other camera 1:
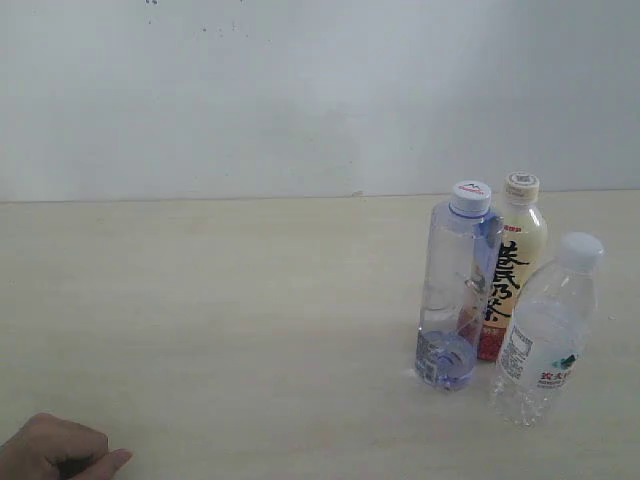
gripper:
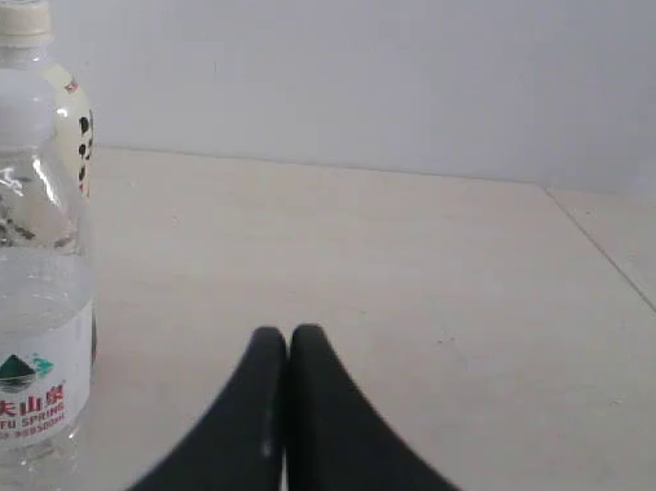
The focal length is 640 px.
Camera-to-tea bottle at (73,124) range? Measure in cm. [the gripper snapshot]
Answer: 29.3
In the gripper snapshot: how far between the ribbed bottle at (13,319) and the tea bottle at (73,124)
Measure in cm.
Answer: 10.3
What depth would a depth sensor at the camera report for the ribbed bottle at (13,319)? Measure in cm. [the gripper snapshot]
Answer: 23.6
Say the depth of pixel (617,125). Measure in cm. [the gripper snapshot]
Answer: 70.3
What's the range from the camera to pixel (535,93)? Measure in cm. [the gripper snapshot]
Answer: 67.6
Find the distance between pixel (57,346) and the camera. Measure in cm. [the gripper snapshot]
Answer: 24.9
